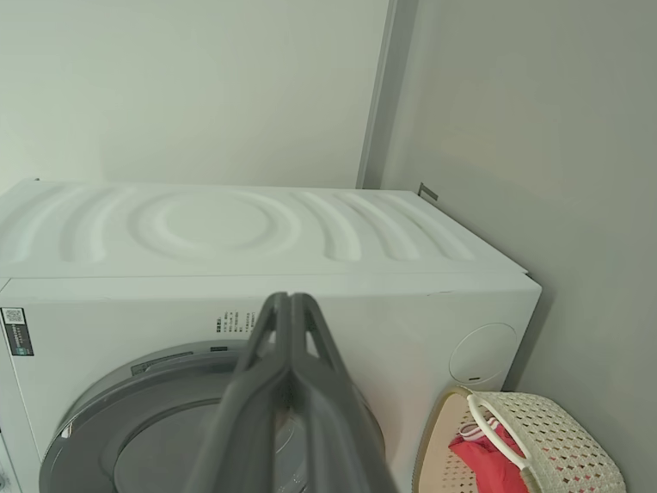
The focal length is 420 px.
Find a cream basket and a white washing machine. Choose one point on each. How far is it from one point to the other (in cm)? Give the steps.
Cream basket: at (572, 477), depth ≈ 43.6 cm
White washing machine: at (75, 309), depth ≈ 48.5 cm
Gap in the image plane ≈ 56.8 cm
Depth gap = 48.5 - 43.6 = 4.9 cm
Total distance = sqrt(gap in the image plane^2 + depth gap^2) = sqrt(56.8^2 + 4.9^2) = 57.0 cm
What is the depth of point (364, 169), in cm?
109.5
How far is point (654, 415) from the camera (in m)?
0.448
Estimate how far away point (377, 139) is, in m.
1.065
